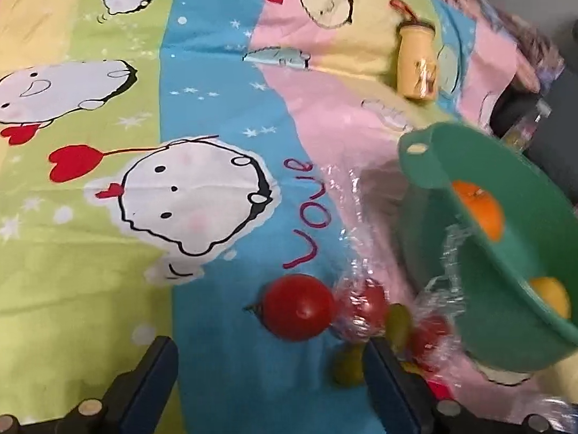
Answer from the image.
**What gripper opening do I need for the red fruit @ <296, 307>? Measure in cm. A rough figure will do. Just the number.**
3

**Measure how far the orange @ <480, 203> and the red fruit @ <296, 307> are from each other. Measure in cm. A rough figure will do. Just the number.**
17

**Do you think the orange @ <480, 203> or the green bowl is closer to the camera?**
green bowl

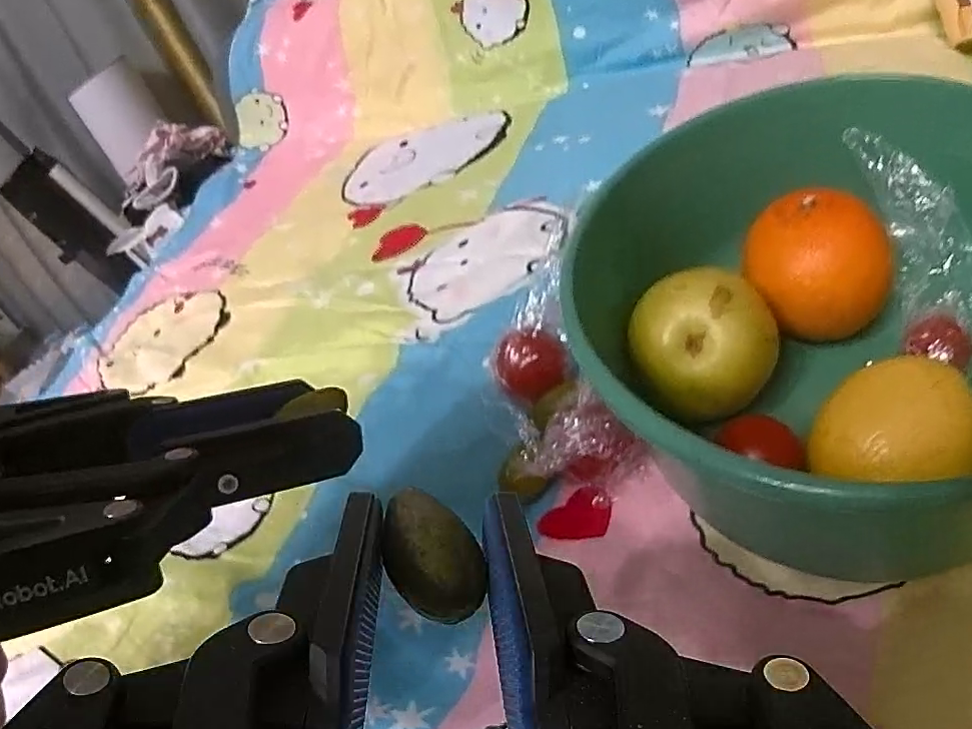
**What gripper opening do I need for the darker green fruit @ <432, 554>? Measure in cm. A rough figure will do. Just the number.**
2

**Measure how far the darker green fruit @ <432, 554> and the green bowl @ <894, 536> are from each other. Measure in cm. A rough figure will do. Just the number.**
10

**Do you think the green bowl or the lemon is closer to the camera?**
green bowl

